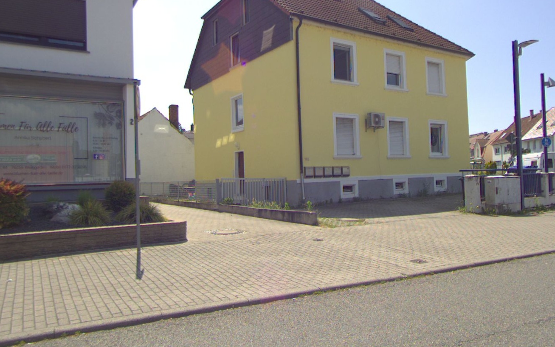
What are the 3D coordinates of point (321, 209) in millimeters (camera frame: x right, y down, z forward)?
(1413, 1126, 13651)

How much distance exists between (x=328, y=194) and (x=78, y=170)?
9.58 m

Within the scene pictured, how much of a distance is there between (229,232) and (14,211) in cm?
413

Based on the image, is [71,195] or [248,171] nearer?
[71,195]

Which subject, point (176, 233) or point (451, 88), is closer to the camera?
point (176, 233)

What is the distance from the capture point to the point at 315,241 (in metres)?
8.04

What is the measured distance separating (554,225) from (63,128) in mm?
12684

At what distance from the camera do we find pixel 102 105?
11.9 m

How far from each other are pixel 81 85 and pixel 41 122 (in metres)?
1.46

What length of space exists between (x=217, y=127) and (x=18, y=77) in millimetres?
11536

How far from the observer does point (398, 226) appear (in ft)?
32.0

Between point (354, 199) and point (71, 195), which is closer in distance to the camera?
point (71, 195)

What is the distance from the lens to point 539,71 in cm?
1959

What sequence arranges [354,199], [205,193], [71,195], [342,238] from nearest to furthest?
[342,238] → [71,195] → [205,193] → [354,199]

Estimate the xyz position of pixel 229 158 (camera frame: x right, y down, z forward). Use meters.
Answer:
(-2.38, -0.73, 20.71)

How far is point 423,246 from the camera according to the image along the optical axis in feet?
25.3

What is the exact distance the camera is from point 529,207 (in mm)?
14301

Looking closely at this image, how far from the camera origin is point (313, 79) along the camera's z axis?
1690 cm

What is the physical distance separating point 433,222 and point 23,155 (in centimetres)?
1061

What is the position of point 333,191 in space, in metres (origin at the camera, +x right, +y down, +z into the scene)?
(2.29, 0.71, 17.29)

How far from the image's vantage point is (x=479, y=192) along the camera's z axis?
1401 centimetres

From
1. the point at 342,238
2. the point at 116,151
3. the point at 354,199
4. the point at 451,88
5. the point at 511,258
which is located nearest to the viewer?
the point at 511,258

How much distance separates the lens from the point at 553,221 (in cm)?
1077
